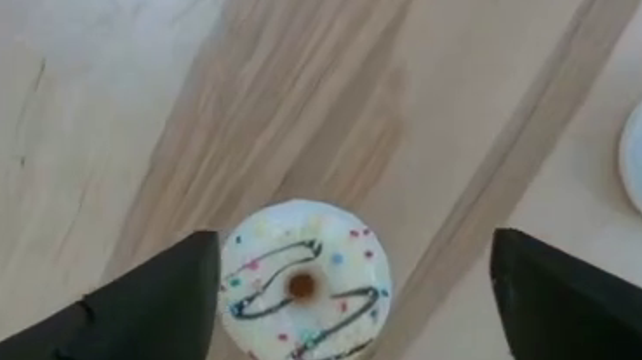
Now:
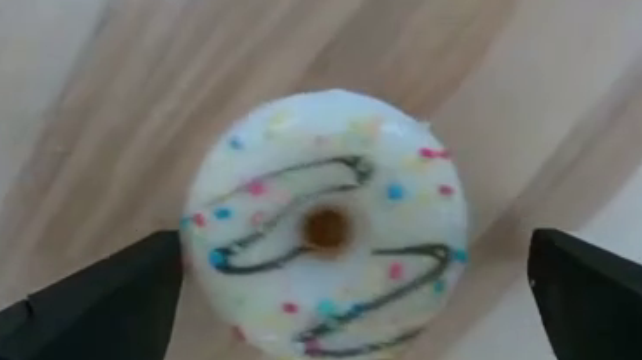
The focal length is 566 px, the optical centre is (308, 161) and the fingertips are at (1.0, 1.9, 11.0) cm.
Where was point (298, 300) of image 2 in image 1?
[287, 331]
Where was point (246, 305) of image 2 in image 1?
[255, 338]
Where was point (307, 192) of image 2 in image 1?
[284, 264]
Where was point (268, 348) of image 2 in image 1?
out of view
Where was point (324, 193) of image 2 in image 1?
[295, 264]
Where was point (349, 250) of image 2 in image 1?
[316, 297]
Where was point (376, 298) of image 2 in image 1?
[335, 325]
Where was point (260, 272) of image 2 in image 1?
[262, 316]
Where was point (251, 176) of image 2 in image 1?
[249, 259]
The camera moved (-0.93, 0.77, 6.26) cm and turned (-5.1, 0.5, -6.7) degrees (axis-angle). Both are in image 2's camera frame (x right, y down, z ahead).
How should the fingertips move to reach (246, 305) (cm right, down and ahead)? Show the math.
In image 1: (255, 338)
Lens distortion: small
Corrected for the turn = (255, 338) rotated by (5.1, -0.5, 6.7) degrees = (234, 277)
Disparity in y = 277 − 305 = -28 px
Pixels from centre = 277 − 161 = 116 px
Depth = (focal length × move down − pixels from centre × move ahead) ÷ disparity = (566 × 0.77 − 116 × 6.26) ÷ (-28) = (435.82 − 726.16) ÷ (-28) = -290.34 ÷ (-28) = 10.4 cm
Right of the camera = (x − centre x) × depth ÷ focal length = (246 − 308) × 10.4 ÷ 566 = -1.1 cm
Down from the camera = (y − centre y) × depth ÷ focal length = (305 − 161) × 10.4 ÷ 566 = 2.6 cm
Offset = (right, down, depth) − fingertips = (-1.1, 2.6, 10.4) − (1.0, 1.9, 11.0) = (-2.1, 0.7, -0.6) cm
Between the fingers? maybe
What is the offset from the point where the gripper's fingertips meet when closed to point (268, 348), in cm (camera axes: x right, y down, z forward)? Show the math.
In image 1: out of view, so can't triangulate
Depth by eye ≈ 10.3 cm
Right of the camera = (x − centre x) × depth ÷ focal length = (268 − 308) × 10.3 ÷ 566 = -0.7 cm
Down from the camera = (y − centre y) × depth ÷ focal length = (348 − 161) × 10.3 ÷ 566 = 3.4 cm
Offset = (right, down, depth) − fingertips = (-0.7, 3.4, 10.3) − (1.0, 1.9, 11.0) = (-1.7, 1.5, -0.7) cm
Between the fingers? maybe
